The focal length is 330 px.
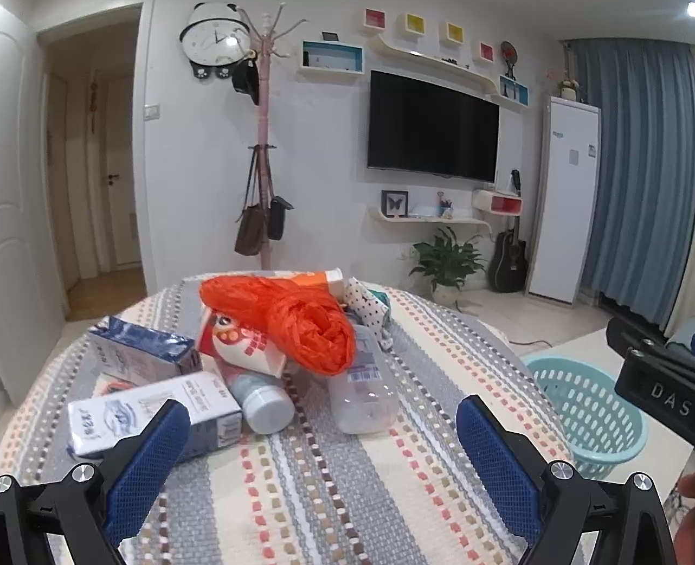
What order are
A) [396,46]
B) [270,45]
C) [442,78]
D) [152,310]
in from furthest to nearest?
[442,78]
[396,46]
[270,45]
[152,310]

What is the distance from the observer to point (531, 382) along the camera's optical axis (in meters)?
0.32

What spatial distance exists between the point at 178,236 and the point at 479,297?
7.061 ft

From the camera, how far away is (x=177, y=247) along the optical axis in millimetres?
1728

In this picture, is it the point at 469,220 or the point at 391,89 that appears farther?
the point at 469,220

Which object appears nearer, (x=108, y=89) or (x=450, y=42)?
(x=450, y=42)

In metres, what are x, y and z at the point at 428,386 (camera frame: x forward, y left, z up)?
(0.322, -0.084, -0.104)

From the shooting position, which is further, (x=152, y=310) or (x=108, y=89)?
(x=108, y=89)

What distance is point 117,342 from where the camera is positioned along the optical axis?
0.848 ft

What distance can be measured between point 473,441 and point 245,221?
1570 mm

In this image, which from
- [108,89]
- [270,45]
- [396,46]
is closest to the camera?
[270,45]

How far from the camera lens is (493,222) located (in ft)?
8.15

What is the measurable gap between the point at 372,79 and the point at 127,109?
7.853 feet

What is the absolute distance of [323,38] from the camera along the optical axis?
1594 mm

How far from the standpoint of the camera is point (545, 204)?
2305mm

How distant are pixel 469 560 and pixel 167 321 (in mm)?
426

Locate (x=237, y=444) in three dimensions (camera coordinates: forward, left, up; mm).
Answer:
(232, 87, -128)

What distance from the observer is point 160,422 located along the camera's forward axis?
80 millimetres

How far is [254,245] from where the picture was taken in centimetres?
157.0

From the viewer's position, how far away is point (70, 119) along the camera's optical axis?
6.692 feet

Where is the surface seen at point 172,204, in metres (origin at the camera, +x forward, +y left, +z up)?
(1.641, 0.965, 0.452)

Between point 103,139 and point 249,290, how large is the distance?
11.193 feet

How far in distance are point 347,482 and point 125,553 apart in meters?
0.17
